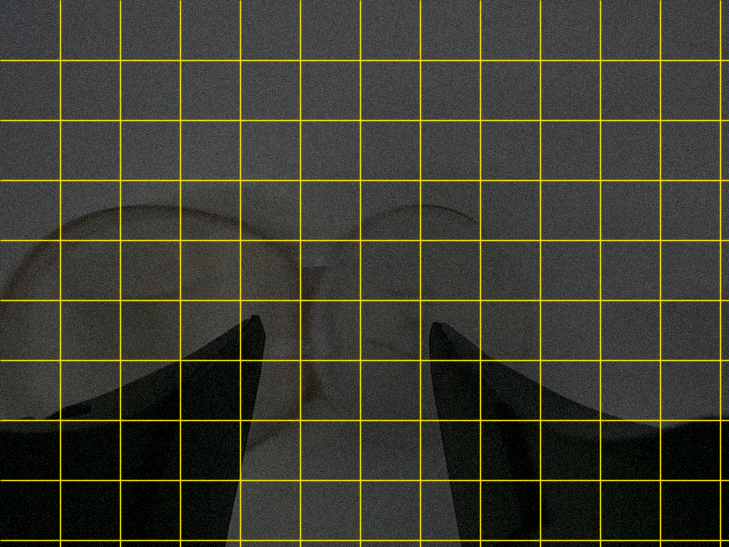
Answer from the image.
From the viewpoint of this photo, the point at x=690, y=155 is 34.8 cm away.
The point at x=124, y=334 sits 27.3 cm from the camera.
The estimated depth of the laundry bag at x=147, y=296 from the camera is 27.8 cm.
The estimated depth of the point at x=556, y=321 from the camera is 33.0 cm.
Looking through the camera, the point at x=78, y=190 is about 31.0 cm away.
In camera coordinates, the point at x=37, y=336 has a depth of 25.2 cm.
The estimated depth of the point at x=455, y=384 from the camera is 11.1 cm.
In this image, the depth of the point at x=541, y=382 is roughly 32.6 cm.
